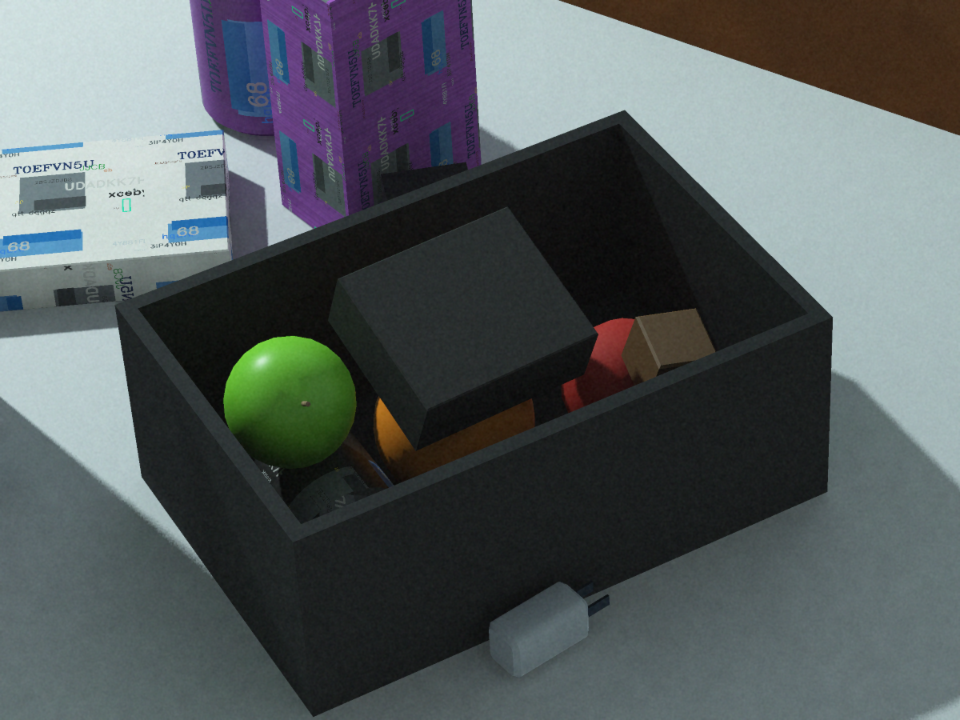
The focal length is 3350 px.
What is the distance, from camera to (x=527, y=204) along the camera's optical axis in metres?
1.784

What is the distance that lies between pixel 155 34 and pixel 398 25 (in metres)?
0.290

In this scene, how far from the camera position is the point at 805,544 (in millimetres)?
1710

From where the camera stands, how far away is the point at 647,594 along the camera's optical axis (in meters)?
1.688

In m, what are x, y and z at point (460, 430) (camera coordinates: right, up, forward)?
(-0.010, -0.035, 1.672)

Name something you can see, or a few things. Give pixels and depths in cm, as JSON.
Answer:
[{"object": "plug", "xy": [542, 627], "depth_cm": 163.9}]

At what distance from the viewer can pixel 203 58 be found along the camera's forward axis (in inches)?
77.32

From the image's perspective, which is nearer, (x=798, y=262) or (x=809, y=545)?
(x=809, y=545)

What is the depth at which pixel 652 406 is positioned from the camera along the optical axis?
1629 mm

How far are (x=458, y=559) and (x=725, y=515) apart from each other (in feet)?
0.526

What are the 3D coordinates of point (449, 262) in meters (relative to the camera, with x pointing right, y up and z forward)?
(-0.015, 0.049, 1.678)

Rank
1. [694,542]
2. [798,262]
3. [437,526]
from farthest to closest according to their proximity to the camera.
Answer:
[798,262]
[694,542]
[437,526]

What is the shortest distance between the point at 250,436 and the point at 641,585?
21.6 cm

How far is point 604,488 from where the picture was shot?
1.646 metres

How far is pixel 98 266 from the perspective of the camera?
186.0 cm

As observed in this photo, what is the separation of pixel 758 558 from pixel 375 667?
8.23 inches

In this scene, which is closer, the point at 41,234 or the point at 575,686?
the point at 575,686

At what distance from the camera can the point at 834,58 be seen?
2086 mm
